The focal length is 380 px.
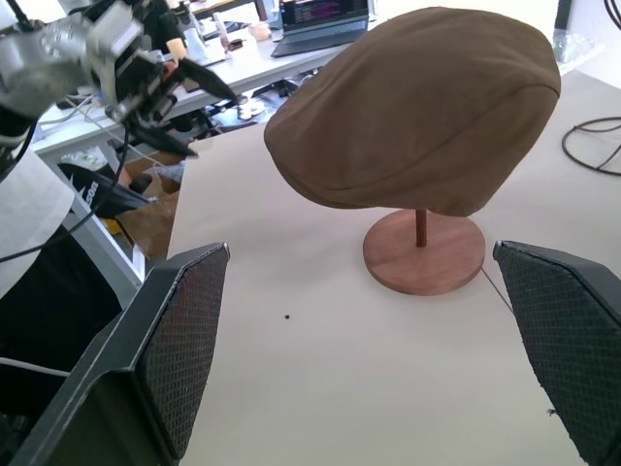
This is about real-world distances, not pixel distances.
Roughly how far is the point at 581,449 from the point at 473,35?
11.68 inches

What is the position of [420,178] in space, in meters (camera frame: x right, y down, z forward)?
(0.089, -0.042, 0.294)

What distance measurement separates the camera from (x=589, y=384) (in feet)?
0.23

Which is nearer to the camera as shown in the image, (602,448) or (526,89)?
(602,448)

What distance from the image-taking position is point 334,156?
31.1cm

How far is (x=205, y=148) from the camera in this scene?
0.84 meters

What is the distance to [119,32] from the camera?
35.8 cm

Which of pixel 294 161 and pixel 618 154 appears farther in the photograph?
pixel 618 154

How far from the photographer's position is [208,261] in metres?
0.09

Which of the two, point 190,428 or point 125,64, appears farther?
point 125,64

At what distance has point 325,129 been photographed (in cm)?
30.9

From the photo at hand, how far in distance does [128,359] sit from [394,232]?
455 millimetres

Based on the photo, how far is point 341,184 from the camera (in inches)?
12.47

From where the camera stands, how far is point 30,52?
360mm

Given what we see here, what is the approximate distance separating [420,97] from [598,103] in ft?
1.77

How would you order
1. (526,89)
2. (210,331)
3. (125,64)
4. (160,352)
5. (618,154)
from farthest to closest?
(618,154) → (125,64) → (526,89) → (210,331) → (160,352)

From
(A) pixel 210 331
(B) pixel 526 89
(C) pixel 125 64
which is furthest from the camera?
(C) pixel 125 64

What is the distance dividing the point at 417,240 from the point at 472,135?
0.20m

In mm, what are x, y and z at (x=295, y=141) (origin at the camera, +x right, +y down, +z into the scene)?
(-9, -77, 324)

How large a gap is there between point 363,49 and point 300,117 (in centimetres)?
7.3

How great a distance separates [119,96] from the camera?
389 mm

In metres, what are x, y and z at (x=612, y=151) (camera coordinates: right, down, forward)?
(0.430, -0.113, 0.530)

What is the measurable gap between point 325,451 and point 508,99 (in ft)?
1.02
